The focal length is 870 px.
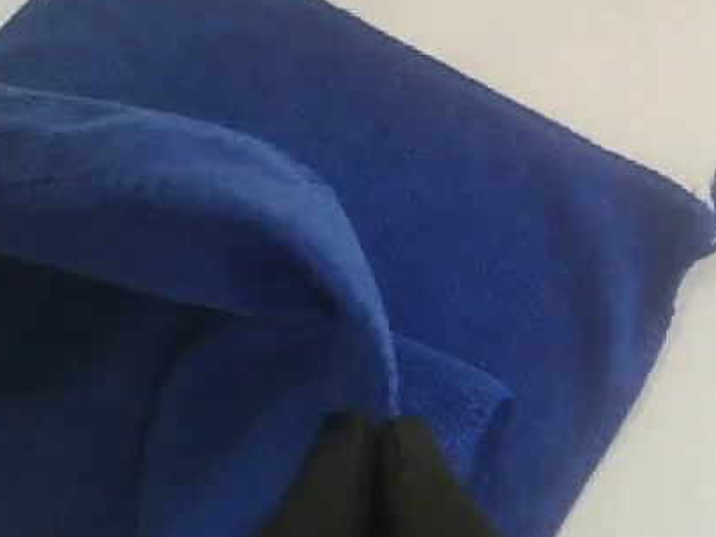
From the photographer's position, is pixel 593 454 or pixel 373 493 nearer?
pixel 373 493

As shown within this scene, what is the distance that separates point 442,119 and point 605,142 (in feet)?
0.205

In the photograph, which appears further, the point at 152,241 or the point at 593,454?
the point at 593,454

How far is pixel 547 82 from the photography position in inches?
13.47

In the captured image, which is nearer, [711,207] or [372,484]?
[372,484]

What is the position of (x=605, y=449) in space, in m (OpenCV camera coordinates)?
(0.081, 0.059, 0.284)

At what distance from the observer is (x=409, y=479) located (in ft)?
0.315

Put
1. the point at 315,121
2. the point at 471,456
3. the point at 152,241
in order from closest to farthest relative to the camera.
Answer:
the point at 152,241, the point at 471,456, the point at 315,121

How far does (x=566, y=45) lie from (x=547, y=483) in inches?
6.92

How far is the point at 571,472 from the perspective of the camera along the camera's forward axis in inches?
11.02

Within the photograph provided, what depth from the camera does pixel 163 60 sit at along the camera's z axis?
0.348 metres

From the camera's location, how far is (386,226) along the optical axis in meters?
0.313

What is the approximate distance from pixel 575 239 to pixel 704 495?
0.094 m

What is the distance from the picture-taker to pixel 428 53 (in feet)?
1.149

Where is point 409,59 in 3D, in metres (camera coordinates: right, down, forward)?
(0.021, -0.084, 0.346)

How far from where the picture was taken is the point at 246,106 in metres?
0.338

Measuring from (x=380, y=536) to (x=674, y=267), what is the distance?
0.237 metres

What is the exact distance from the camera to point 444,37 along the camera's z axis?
35.3cm

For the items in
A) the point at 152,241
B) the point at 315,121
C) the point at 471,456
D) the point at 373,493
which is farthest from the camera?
the point at 315,121

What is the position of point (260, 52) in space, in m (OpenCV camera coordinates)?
(-0.039, -0.087, 0.350)

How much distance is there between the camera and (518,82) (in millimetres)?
343

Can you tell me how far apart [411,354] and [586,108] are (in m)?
0.125

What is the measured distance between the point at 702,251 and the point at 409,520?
25.2 centimetres
